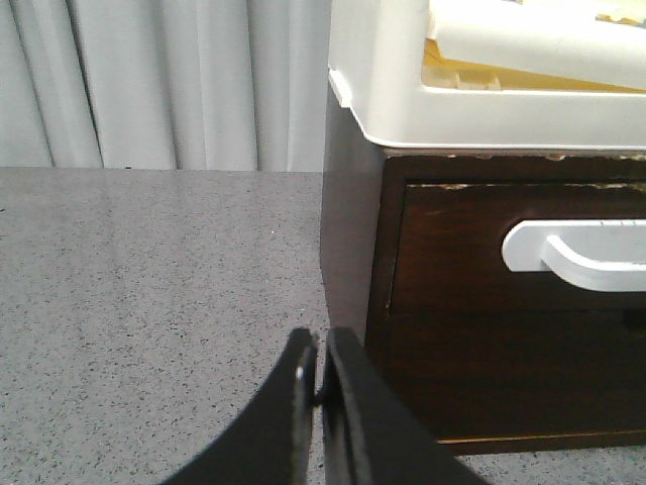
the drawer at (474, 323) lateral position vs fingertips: Right 0.088 m.
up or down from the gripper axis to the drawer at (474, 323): Down.
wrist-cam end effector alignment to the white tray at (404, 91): Right 0.039 m and up 0.048 m.
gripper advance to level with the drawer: 0.147 m.
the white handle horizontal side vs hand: Right.
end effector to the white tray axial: 0.137 m.
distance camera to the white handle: 0.242 m.
